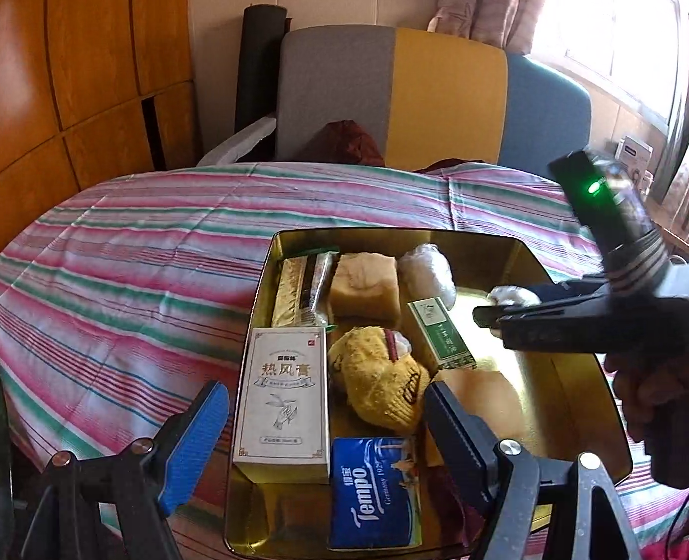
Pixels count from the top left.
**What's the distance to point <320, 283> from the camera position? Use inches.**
Depth: 10.4in.

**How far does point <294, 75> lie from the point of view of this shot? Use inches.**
Maybe 33.9in.

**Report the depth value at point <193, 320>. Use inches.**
About 10.8in from the camera.

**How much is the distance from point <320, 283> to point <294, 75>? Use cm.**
Around 92.7cm, point to point.

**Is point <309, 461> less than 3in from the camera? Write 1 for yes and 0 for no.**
0

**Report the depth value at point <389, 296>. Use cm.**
Depth: 25.1cm.

